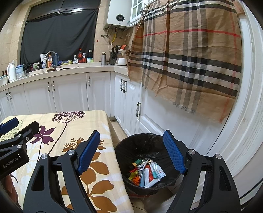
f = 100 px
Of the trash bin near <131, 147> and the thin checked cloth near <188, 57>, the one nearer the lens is the thin checked cloth.
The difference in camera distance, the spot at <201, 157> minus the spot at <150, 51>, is -418mm.
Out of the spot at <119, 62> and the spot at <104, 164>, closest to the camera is the spot at <104, 164>.
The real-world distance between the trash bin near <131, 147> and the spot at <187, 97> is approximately 322mm.
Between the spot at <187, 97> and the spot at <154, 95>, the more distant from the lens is the spot at <154, 95>.
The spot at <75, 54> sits 1308mm from the camera.
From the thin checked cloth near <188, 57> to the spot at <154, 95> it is 328mm.
